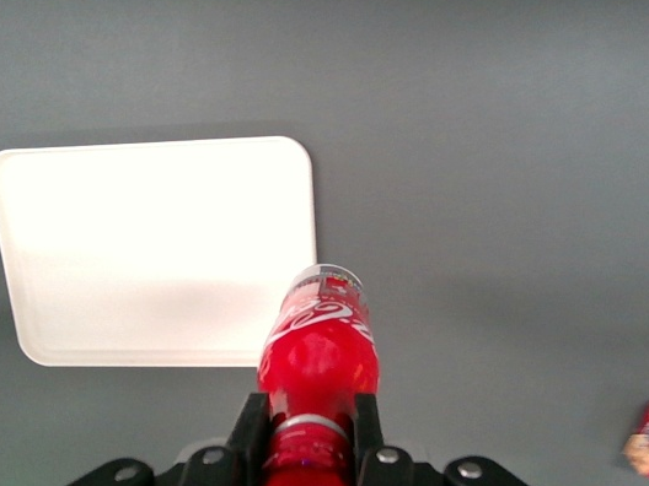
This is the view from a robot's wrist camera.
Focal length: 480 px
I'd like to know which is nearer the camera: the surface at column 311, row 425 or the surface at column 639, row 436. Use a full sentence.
Between the surface at column 311, row 425 and the surface at column 639, row 436, the one closer to the camera is the surface at column 311, row 425.

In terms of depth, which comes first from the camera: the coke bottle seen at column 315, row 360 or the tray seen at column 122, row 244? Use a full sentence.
Comparing how far the coke bottle seen at column 315, row 360 and the tray seen at column 122, row 244 are from the camera, the nearer is the coke bottle.

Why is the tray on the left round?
It's rectangular with rounded corners, not round.

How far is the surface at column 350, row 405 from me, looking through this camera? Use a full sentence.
The surface at column 350, row 405 sits 166mm from the camera.

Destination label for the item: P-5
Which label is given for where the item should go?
The item should go to P-5.

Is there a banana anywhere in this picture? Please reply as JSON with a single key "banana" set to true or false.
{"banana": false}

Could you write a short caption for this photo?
A black gripper holds a red bottle beside a pale tray on a grey surface.

